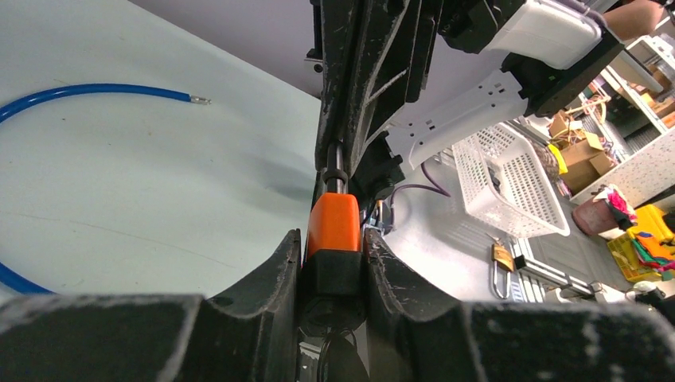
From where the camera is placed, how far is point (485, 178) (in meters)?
0.736

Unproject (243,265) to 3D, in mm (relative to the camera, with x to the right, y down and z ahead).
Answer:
(-130, 99, 458)

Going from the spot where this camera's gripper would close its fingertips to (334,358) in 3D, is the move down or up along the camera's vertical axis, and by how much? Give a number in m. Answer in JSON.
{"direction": "down", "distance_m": 0.033}

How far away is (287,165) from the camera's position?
59.8 cm

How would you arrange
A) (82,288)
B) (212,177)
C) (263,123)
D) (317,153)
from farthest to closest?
(263,123), (212,177), (82,288), (317,153)

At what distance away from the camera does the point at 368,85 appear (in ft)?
0.524

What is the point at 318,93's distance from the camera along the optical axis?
0.794m

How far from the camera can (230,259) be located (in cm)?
45.3

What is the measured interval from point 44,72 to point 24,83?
0.032m

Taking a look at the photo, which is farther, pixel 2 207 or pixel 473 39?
pixel 2 207

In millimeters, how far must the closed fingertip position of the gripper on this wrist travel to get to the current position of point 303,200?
430

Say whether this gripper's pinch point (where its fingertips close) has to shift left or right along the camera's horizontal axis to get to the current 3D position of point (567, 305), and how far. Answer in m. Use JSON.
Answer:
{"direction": "right", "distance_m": 0.025}

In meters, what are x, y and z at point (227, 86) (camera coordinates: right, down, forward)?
(-0.207, -0.193, 0.627)

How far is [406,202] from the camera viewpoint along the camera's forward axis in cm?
70.8

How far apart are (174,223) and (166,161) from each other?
3.84 inches

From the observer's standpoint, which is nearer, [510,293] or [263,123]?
[263,123]

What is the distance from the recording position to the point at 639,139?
3585 mm

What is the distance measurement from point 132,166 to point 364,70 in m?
0.412

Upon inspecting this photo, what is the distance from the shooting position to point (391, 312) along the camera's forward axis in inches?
2.45

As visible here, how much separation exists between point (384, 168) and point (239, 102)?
0.304 meters

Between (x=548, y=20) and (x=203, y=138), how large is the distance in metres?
0.473

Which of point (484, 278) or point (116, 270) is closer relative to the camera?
point (116, 270)

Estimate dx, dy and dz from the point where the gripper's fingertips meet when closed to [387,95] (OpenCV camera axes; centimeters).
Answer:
(2.9, -7.5, 5.2)

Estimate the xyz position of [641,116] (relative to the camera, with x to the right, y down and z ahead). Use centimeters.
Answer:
(320.4, -79.5, 359.8)

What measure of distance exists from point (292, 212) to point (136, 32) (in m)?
0.414

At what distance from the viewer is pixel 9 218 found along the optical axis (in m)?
0.354

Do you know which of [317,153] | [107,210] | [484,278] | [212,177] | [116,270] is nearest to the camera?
[317,153]
